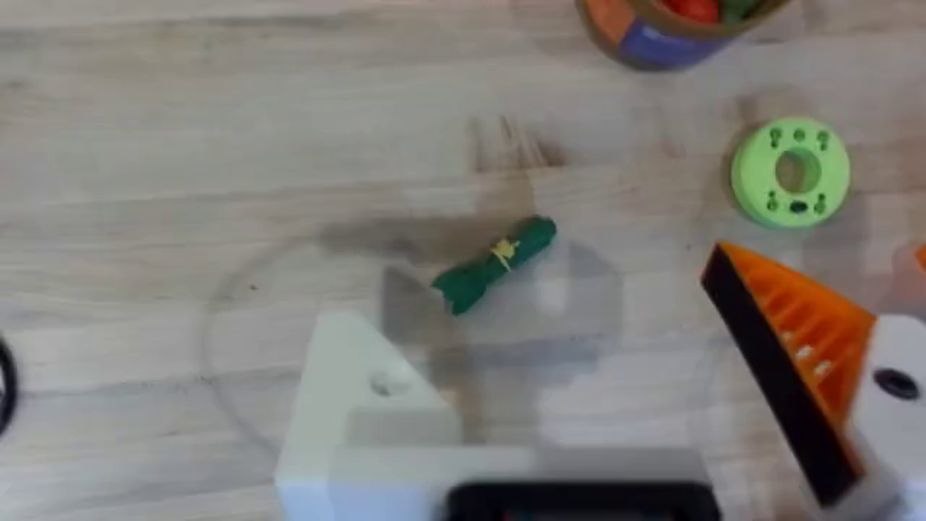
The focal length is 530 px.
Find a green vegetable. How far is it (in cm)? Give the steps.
Pixel: (495, 267)
Edges: (445, 298), (554, 223)
Span in pixels = sqrt((554 - 445)^2 + (298 - 223)^2) = 132 px
Real span: about 10.6 cm
Depth = focal length * real span / span in pixels = 530 * 10.6 / 132 = 42.6 cm
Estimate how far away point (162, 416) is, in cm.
39.4
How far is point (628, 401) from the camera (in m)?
0.418
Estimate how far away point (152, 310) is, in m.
0.401
